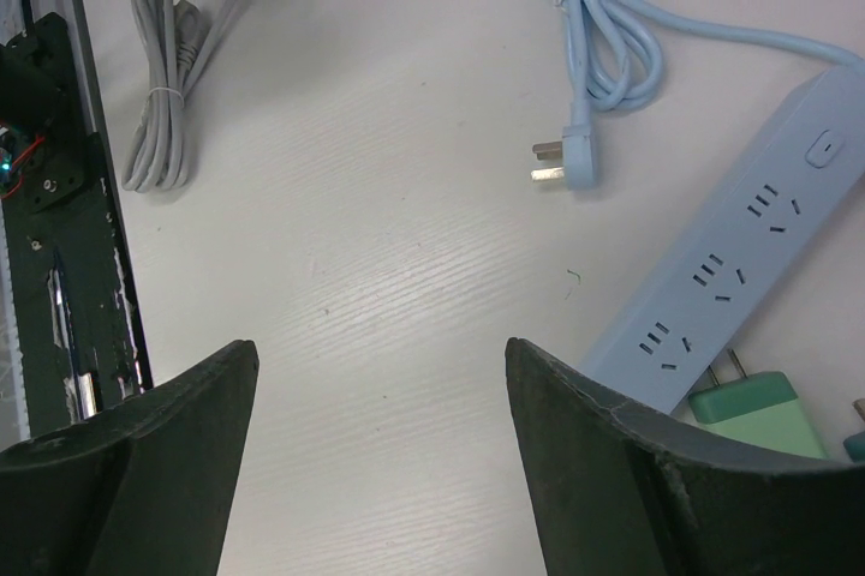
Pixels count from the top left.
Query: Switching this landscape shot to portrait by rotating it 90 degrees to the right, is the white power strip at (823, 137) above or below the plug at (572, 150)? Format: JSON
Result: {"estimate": "below"}
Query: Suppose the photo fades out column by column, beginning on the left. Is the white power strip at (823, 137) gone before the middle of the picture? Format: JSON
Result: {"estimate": "no"}
